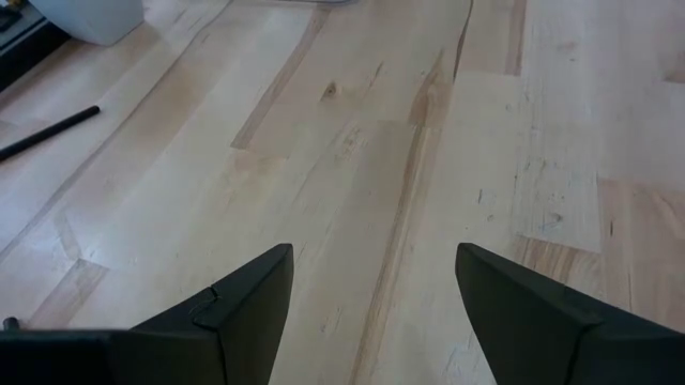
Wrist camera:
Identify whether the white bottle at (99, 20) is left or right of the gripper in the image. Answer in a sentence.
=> For the white bottle at (99, 20), it's left.
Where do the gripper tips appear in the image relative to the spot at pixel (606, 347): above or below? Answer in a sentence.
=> In the image, the gripper tips are above the spot at pixel (606, 347).
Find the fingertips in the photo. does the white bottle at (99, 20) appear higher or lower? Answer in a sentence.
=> The white bottle at (99, 20) is higher in the photo.
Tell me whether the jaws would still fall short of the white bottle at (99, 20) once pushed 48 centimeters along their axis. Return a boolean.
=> False
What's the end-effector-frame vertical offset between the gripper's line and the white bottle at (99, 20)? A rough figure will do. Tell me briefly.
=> Should be 10 centimeters up.
